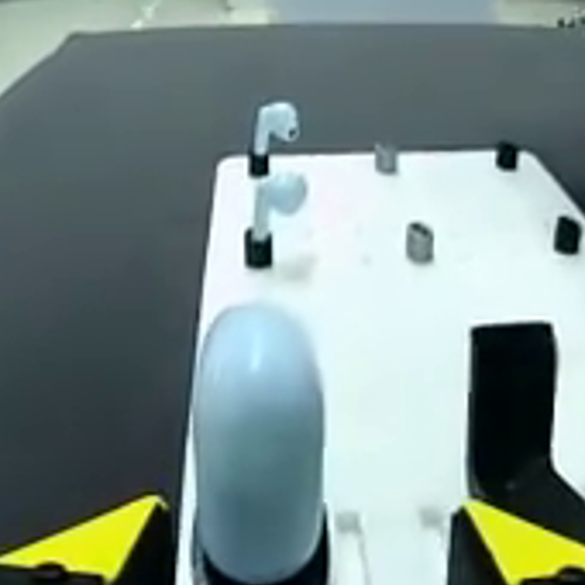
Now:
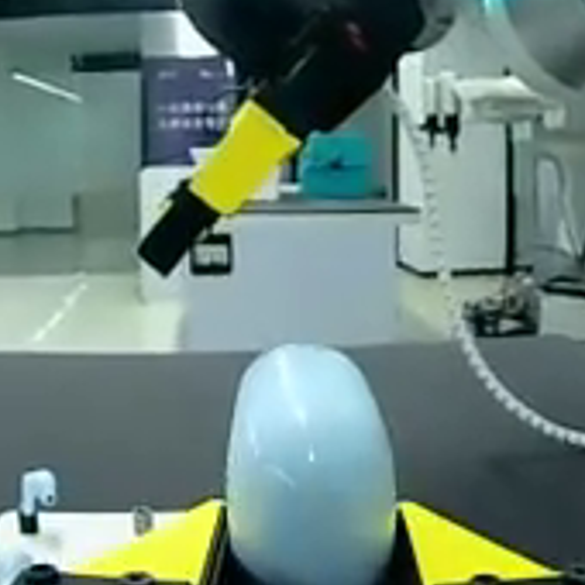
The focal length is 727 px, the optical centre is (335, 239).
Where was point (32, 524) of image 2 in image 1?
[264, 167]
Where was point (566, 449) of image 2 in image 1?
out of view
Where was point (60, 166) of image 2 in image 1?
out of view
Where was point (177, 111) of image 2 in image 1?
out of view
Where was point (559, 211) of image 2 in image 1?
out of view
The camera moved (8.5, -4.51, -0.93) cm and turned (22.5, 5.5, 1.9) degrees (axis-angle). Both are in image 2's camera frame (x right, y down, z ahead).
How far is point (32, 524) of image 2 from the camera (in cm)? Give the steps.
In image 1: (264, 167)
Lens distortion: too large to triangulate
Estimated depth ≈ 31.9 cm
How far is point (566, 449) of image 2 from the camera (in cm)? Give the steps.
In image 1: out of view, so can't triangulate
Estimated depth ≈ 45.6 cm
